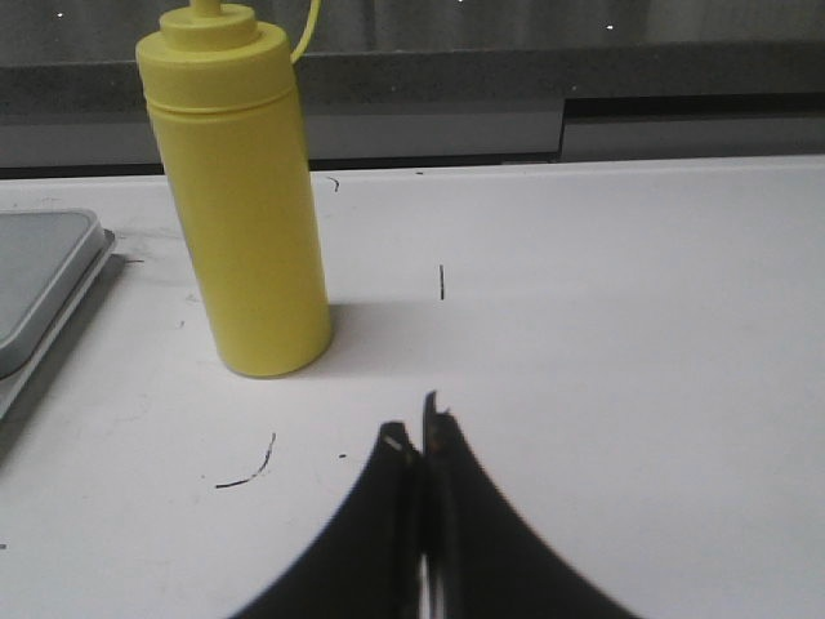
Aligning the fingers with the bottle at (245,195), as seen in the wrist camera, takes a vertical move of 15 mm up.
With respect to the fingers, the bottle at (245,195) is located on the left.
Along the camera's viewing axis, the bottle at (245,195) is 270 mm out.
